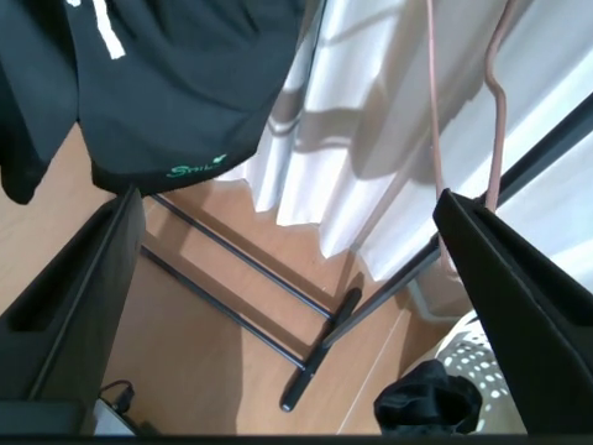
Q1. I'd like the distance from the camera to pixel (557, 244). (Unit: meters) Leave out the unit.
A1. 0.754

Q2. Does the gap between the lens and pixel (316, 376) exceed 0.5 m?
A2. Yes

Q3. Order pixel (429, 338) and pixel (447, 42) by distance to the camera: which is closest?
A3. pixel (447, 42)

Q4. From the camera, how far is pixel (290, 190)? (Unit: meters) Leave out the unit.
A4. 1.070

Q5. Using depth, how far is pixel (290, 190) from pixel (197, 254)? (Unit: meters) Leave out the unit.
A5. 0.375

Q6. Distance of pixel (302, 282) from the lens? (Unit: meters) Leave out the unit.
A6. 1.228

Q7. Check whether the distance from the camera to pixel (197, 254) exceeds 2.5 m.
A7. No

